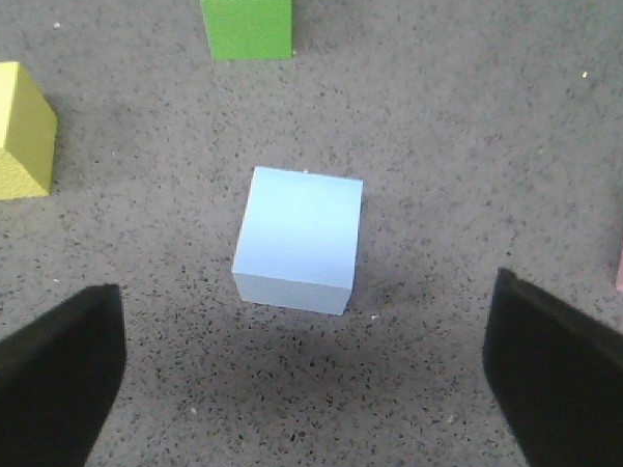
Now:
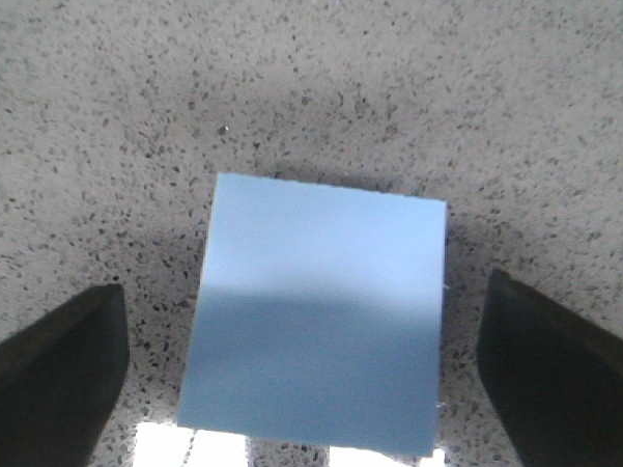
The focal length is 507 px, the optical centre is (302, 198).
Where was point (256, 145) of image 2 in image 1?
hidden
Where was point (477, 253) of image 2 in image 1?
[397, 235]
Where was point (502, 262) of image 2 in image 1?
[411, 240]
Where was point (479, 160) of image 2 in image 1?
[399, 186]
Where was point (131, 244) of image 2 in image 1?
[199, 226]
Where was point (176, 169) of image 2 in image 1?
[226, 188]
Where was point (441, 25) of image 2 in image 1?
[378, 116]
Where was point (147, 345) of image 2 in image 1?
[206, 280]
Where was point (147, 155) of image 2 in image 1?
[210, 180]
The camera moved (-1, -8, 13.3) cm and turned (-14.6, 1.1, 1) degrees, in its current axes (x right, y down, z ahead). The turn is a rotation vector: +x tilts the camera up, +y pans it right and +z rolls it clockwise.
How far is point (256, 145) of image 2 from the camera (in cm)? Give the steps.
Match in image 1: hidden, so can't triangulate
Estimated depth ~ 19.5 cm
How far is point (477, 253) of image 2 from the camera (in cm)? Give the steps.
Match in image 1: (397, 235)
Lens distortion: small
Without the rotation = (397, 235) rotated by (14.6, -1.1, -1) degrees = (388, 103)
Shift in y = 103 - 253 = -150 px
Pixels from centre = 103 - 198 = -95 px
Depth = (focal length * move down - pixels from centre * move ahead) / shift = (507 * (-8) - (-95) * 13.3) / (-150) = (-4056 - (-1263.5)) / (-150) = -2792.5 / (-150) = 18.6 cm
